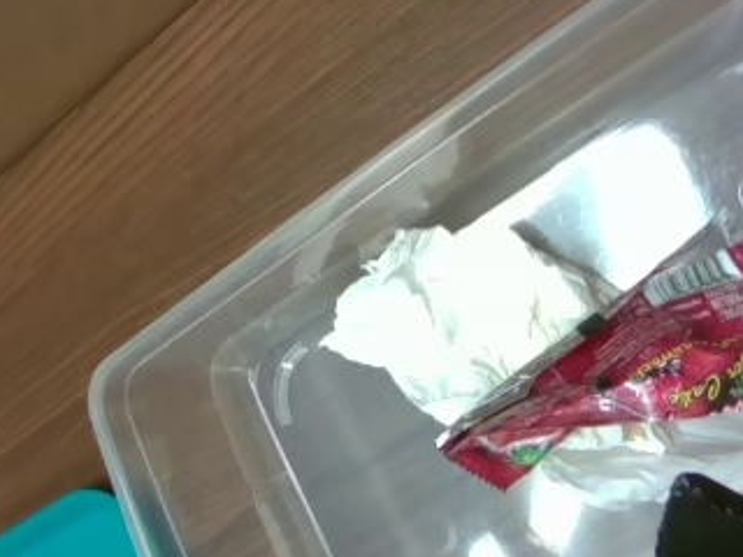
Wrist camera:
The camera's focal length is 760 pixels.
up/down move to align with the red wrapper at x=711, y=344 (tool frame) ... down: 6.4 cm
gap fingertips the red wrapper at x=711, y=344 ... 20.6 cm
